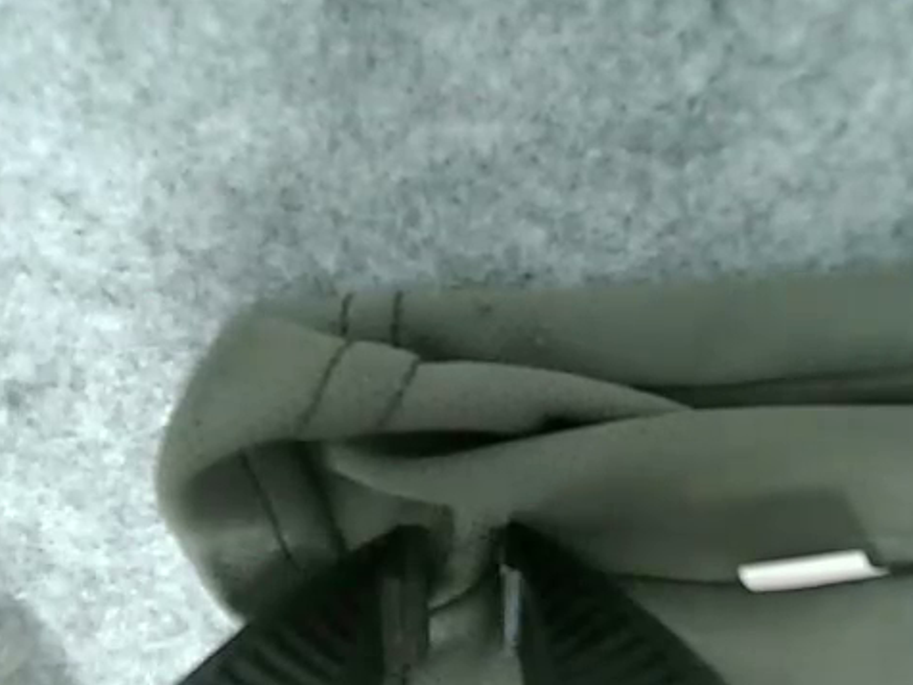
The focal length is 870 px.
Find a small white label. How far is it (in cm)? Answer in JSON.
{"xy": [806, 568], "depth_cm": 12.6}
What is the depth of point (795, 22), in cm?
11.1
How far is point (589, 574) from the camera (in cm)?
11.6
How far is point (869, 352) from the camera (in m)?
0.115
